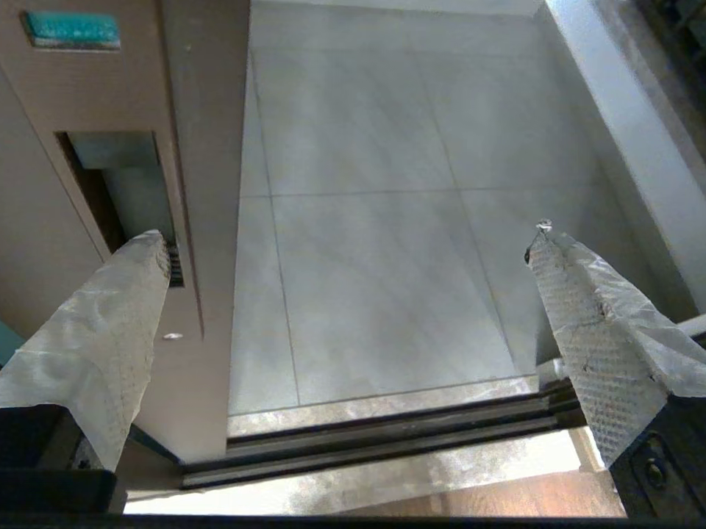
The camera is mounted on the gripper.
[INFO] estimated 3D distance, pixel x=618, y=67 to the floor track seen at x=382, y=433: 1.40 metres
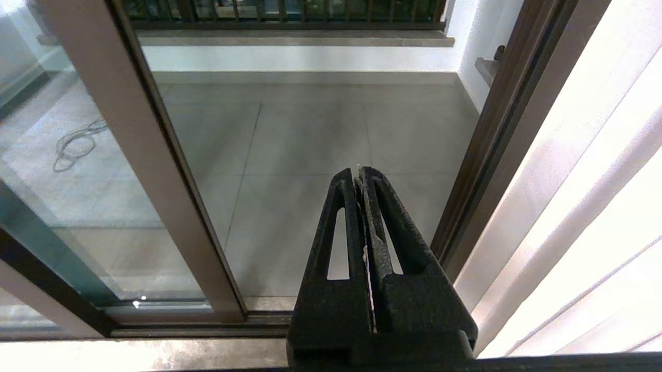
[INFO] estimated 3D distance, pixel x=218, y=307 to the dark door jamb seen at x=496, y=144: 0.88 metres
